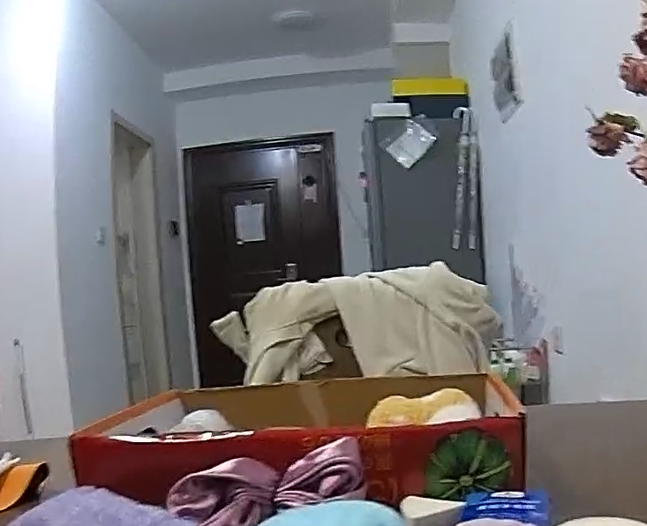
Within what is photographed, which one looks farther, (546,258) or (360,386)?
(546,258)

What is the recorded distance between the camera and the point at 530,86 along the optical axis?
2.20 meters

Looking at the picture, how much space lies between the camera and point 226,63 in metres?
4.88

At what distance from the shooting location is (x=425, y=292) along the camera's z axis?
133.8 cm

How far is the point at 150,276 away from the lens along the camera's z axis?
14.414ft

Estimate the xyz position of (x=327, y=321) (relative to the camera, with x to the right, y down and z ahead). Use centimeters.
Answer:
(0.9, 12.2, 136.7)

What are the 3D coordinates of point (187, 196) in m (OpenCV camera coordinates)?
(-1.062, -0.556, 5.130)

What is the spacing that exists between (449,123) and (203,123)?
96.29 inches

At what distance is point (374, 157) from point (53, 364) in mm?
1844

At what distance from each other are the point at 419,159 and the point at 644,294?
2.07 m

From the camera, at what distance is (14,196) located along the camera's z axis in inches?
114.71

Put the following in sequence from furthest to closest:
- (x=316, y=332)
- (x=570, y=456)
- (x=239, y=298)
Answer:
1. (x=239, y=298)
2. (x=316, y=332)
3. (x=570, y=456)

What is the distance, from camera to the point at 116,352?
3566 millimetres

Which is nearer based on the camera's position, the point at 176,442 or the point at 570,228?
the point at 176,442

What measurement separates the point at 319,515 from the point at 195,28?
14.198 feet

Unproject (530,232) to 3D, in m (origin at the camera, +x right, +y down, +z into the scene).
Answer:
(0.750, -0.134, 2.351)

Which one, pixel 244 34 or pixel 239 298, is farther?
pixel 239 298

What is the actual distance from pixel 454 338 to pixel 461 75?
2603 millimetres

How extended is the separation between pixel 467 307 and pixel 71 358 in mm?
2246

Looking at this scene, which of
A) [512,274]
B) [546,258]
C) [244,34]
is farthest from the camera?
[244,34]

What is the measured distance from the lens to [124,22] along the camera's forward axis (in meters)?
3.89

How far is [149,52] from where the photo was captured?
4454 mm

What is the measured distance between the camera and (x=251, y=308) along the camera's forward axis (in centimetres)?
140.2
